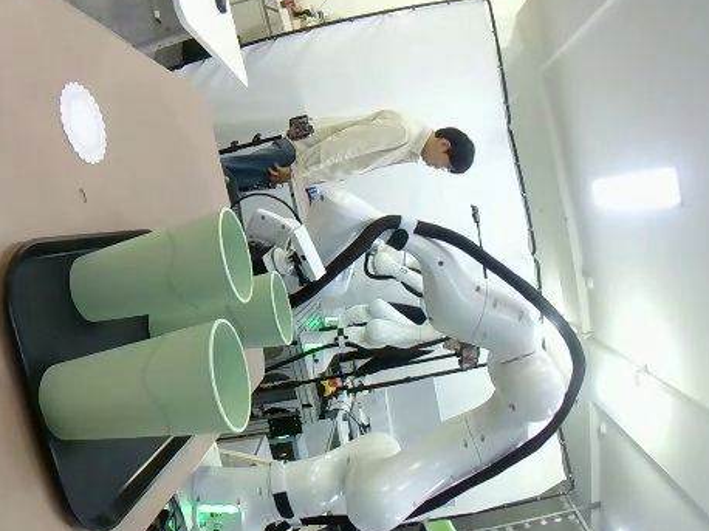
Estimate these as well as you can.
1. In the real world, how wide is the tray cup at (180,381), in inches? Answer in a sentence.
It's about 2.8 inches across.
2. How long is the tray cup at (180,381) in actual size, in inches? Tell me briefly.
Around 6.6 inches, longest side.
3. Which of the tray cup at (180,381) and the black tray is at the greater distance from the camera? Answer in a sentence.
That would be the black tray.
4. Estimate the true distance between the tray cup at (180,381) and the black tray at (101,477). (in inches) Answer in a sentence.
It comes to 7.0 inches.
